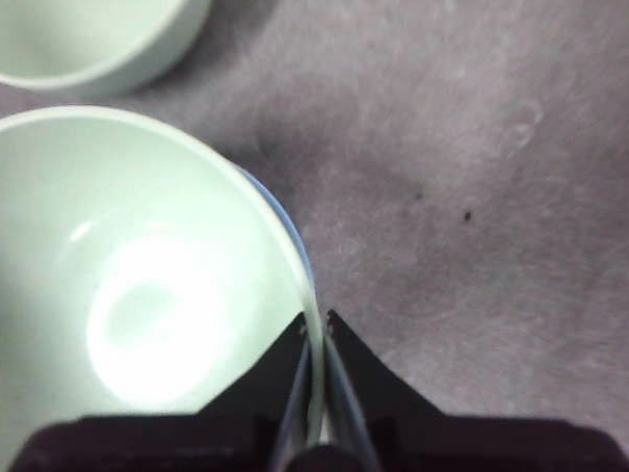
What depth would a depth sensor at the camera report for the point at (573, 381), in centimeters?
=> approx. 20.1 centimeters
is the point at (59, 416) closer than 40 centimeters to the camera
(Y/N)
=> Y
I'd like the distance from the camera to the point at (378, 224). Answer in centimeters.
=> approx. 22.3 centimeters
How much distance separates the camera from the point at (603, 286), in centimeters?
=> approx. 20.3 centimeters
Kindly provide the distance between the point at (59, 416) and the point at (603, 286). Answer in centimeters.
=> approx. 22.1 centimeters
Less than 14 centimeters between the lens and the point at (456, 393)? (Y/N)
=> N
